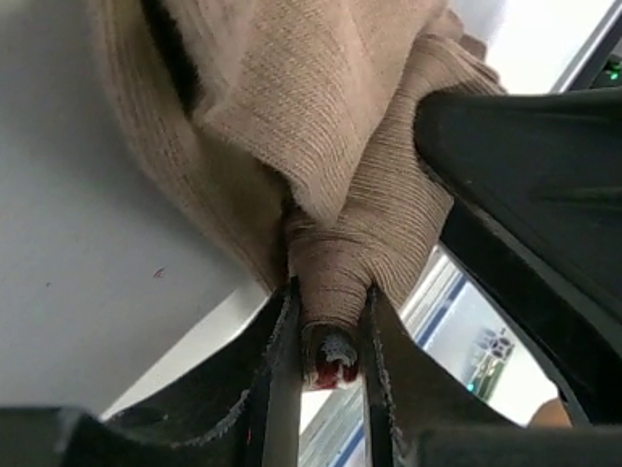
How far off is pixel (319, 280) from whoever took this picture?
A) 13.5 cm
B) 29.3 cm
C) 63.7 cm
D) 138.7 cm

A

Which is closer to where the photo was taken from, pixel (404, 122) or pixel (141, 414)?
A) pixel (404, 122)
B) pixel (141, 414)

B

Find the distance between pixel (26, 214) and the camera.
A) 4.1 cm
B) 9.0 cm

B

So is pixel (327, 65) further from the camera than 6 cm, would you say?
A) Yes
B) No

A

Any idea how far pixel (412, 44) is from pixel (26, 214)?
A) 19.6 cm
B) 9.7 cm
C) 13.8 cm

B

Tell me the distance from the camera to pixel (223, 278).
A) 14.4 cm
B) 7.8 cm

A

Please tell me the depth of pixel (412, 44) as seen from the camera.
A) 4.6 cm
B) 8.3 cm
C) 14.9 cm

C

Find the distance between pixel (223, 278) and pixel (327, 65).
A) 3.3 cm
B) 9.3 cm
C) 5.5 cm

C

